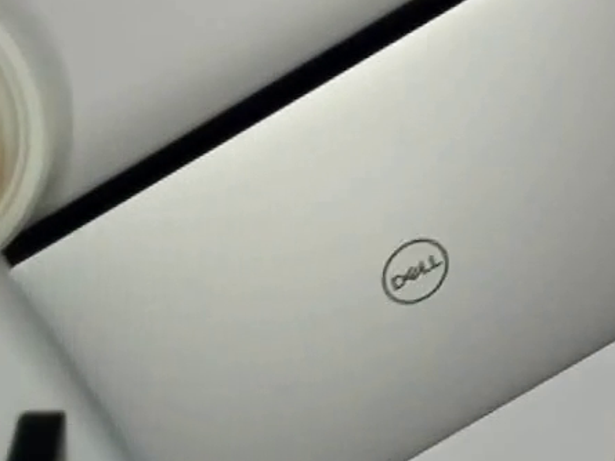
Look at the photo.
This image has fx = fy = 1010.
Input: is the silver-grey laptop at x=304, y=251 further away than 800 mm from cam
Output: Nope.
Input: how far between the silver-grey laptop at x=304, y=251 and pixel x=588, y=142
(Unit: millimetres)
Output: About 153 mm.
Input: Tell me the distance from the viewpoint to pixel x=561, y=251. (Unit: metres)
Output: 0.559 m, roughly.
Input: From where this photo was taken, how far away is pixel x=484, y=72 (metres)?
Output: Around 0.505 m.
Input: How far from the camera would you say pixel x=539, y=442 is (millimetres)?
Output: Somewhere near 629 mm.
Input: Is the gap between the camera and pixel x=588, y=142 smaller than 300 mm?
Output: Nope.
